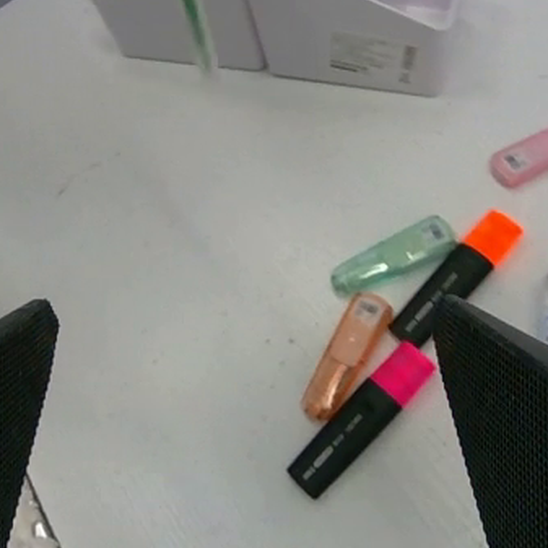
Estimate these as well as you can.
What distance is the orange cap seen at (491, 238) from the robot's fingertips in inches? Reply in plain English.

Distance is 11.7 inches.

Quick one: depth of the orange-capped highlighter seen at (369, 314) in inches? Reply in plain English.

That's 15.6 inches.

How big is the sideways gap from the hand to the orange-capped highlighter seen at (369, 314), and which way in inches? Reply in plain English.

Close to 3.0 inches to the right.

